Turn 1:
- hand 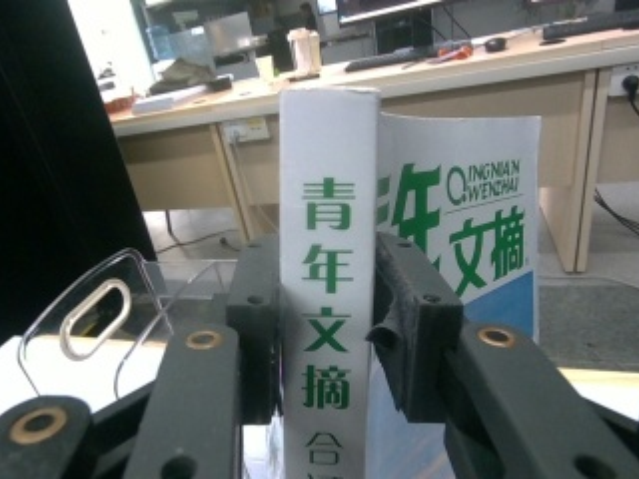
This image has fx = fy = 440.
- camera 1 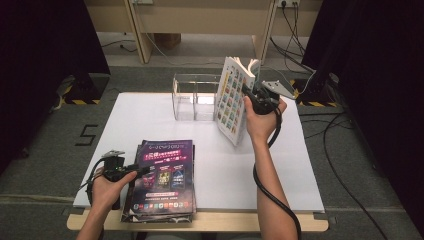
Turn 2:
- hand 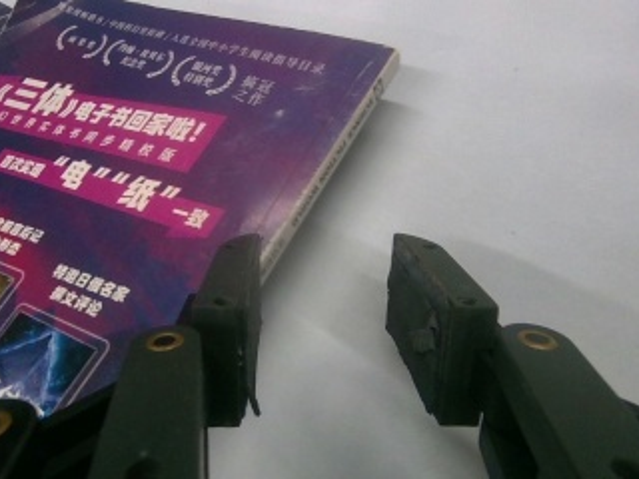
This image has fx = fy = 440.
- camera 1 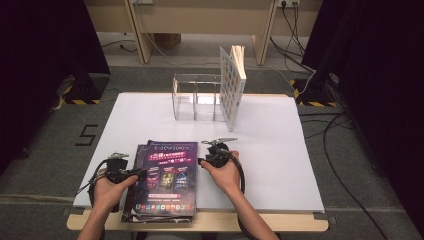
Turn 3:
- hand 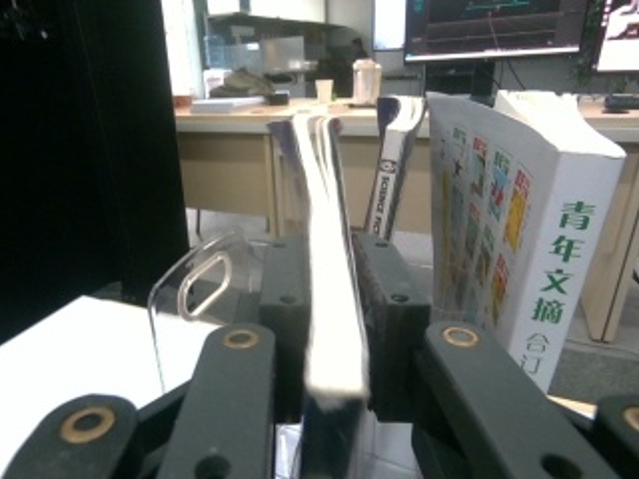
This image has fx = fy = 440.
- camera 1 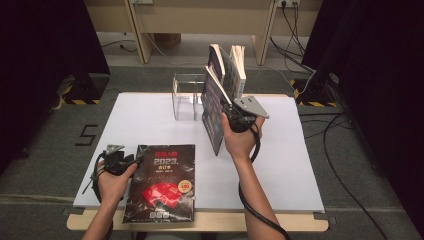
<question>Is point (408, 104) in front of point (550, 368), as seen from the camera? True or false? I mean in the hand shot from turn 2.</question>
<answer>False.</answer>
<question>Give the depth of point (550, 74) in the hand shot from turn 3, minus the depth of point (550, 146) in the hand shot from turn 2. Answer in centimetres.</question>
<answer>171 cm.</answer>
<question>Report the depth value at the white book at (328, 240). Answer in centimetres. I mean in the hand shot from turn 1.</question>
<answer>9 cm.</answer>
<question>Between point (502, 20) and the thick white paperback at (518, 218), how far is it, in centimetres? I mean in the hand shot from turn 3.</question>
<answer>176 cm.</answer>
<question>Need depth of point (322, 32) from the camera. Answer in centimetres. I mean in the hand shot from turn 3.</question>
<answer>415 cm.</answer>
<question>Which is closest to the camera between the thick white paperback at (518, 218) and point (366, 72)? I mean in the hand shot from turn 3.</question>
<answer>The thick white paperback at (518, 218).</answer>
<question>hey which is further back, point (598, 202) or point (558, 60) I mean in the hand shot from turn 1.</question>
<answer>Point (598, 202).</answer>
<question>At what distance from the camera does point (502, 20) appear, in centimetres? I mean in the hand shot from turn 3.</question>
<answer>163 cm.</answer>
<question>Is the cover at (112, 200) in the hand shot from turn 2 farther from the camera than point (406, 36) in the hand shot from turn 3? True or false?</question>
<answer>False.</answer>
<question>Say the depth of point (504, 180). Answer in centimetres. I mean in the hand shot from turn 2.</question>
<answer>13 cm.</answer>
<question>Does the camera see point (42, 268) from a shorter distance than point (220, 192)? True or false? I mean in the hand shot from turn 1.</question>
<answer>True.</answer>
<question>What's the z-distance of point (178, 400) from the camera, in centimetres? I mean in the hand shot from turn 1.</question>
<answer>6 cm.</answer>
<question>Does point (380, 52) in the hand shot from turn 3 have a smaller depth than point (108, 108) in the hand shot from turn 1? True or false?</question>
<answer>False.</answer>
